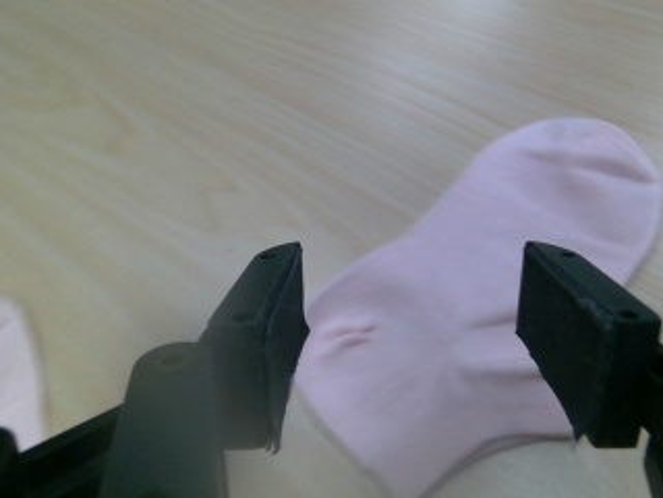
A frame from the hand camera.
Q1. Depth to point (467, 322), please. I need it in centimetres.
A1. 16.1 centimetres

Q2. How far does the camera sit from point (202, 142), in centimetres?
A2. 23.3 centimetres

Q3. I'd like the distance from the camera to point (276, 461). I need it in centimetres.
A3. 14.1 centimetres

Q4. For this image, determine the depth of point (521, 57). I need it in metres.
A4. 0.252 metres

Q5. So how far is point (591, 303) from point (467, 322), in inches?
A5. 3.6 inches

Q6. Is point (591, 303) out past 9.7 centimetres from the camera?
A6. no

